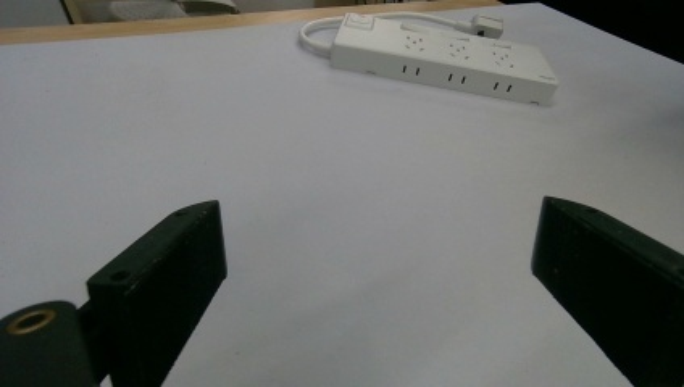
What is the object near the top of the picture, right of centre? It is a white power strip with its cord and plug.
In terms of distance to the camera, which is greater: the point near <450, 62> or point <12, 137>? The point near <450, 62>
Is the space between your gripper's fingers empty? Yes, it's empty.
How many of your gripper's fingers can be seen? Two gripper fingers can be seen.
